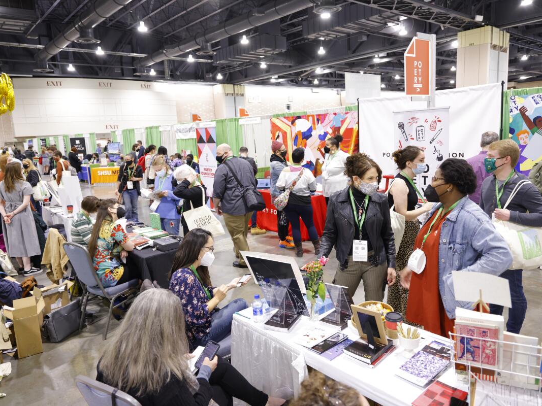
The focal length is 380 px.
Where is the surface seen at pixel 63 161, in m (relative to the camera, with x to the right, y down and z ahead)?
(-4.15, -0.83, 7.75)

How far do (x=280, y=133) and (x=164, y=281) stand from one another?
4.78 metres

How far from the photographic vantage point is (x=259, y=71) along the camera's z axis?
16.3m

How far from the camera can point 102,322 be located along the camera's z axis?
144 inches

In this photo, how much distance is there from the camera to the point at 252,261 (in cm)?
201

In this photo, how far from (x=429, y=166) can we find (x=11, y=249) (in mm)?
5050

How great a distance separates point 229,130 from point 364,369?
7.13 m

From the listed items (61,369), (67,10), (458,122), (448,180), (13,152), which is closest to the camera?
(448,180)

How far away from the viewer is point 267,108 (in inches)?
780

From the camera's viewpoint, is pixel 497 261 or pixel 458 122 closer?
pixel 497 261

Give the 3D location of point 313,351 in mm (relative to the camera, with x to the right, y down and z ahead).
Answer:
(191, 665, 1711)

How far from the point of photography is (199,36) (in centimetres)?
1070

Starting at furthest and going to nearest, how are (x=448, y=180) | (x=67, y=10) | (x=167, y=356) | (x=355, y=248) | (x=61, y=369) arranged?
(x=67, y=10) → (x=61, y=369) → (x=355, y=248) → (x=448, y=180) → (x=167, y=356)

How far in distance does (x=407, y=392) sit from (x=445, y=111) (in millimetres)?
2919

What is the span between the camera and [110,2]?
25.1ft

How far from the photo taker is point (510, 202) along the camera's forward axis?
7.33 ft

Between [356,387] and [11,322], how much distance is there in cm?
312

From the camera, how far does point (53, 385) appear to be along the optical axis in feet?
9.06

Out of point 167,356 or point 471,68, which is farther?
point 471,68

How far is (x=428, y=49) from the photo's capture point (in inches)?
141

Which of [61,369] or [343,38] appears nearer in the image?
[61,369]

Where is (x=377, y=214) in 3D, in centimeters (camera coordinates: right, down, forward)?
(65, 7, 233)

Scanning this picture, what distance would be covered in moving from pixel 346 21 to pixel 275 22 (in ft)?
9.74
